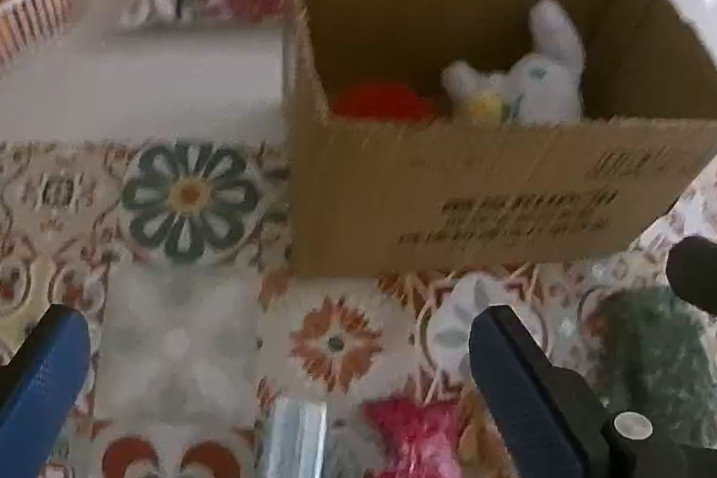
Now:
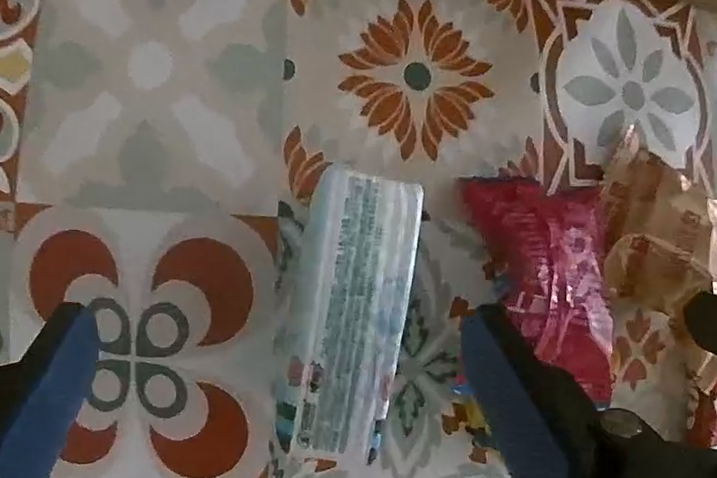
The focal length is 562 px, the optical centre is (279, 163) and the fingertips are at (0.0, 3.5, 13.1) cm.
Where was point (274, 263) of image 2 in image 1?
[253, 455]
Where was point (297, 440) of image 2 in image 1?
out of view
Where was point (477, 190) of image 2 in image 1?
[375, 407]
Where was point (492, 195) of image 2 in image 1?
[384, 410]
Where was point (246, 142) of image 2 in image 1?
[235, 387]
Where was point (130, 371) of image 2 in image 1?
out of view
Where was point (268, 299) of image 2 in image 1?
[249, 475]
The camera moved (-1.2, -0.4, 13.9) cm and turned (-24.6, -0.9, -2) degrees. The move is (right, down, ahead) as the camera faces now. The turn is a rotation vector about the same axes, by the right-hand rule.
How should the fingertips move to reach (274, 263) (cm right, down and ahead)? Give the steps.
In image 1: (253, 455)
Lens distortion: too large to triangulate
Estimated depth ≈ 18.1 cm
Right of the camera = (x − centre x) × depth / focal length = (274 − 279) × 18.1 / 562 = -0.2 cm
Down from the camera = (y − centre y) × depth / focal length = (263 − 163) × 18.1 / 562 = 3.2 cm
Offset = (right, down, depth) − fingertips = (-0.2, 3.2, 18.1) − (0.0, 3.5, 13.1) = (-0.2, -0.3, 5.0) cm
Between the fingers? no
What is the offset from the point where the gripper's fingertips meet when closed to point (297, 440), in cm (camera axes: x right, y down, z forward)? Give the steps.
In image 1: out of view, so can't triangulate
Estimated depth ≈ 12.4 cm
Right of the camera ≈ 0.5 cm
Down from the camera ≈ 6.7 cm
Offset = (right, down, depth) − fingertips = (0.5, 6.7, 12.4) − (0.0, 3.5, 13.1) = (0.5, 3.2, -0.7) cm
Between the fingers? no
